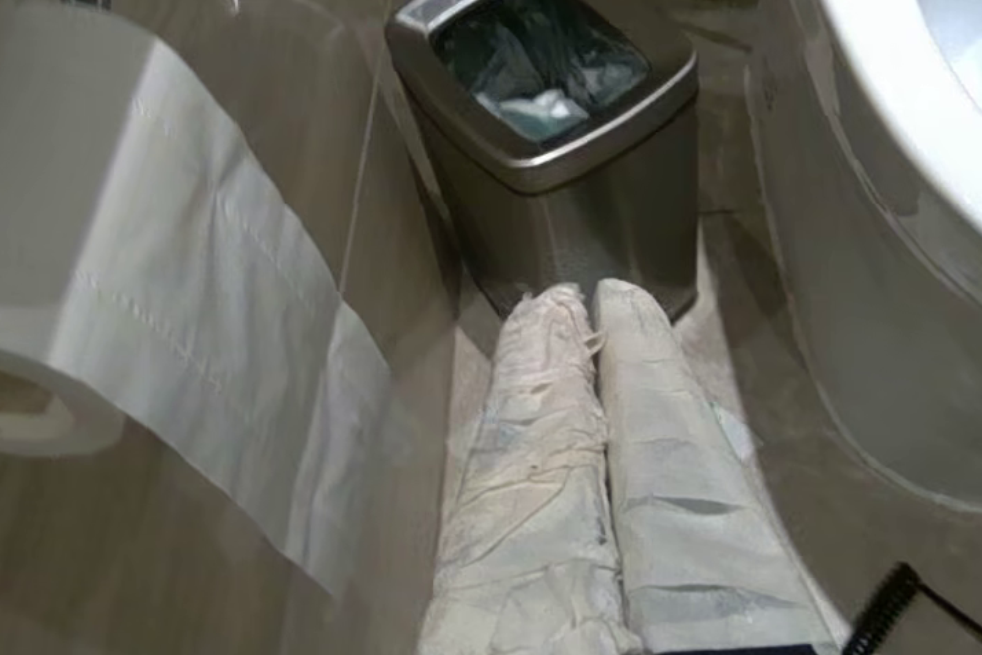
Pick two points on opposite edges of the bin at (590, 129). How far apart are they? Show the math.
Real size ≈ 21.9 cm
Opposite edges: (440, 185), (697, 91)
Size in pixels = √((697 − 440)² + (185 − 91)²) = 274 px
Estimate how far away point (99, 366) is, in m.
0.210
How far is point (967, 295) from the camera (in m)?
0.429
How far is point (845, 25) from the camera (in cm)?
46.0
